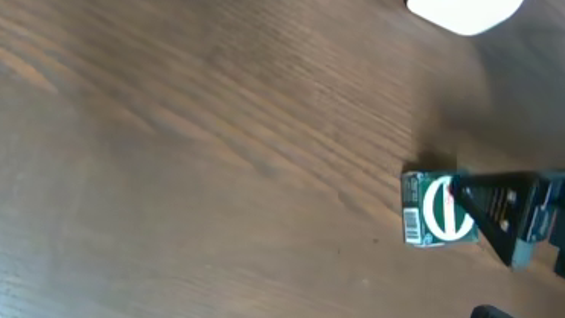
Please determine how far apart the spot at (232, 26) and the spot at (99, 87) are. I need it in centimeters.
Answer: 12.1
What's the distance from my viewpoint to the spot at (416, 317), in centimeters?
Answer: 46.0
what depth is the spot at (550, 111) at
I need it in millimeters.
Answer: 561
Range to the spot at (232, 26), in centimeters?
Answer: 40.5
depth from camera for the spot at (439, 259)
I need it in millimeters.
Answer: 477
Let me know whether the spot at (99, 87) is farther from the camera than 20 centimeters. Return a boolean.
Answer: True
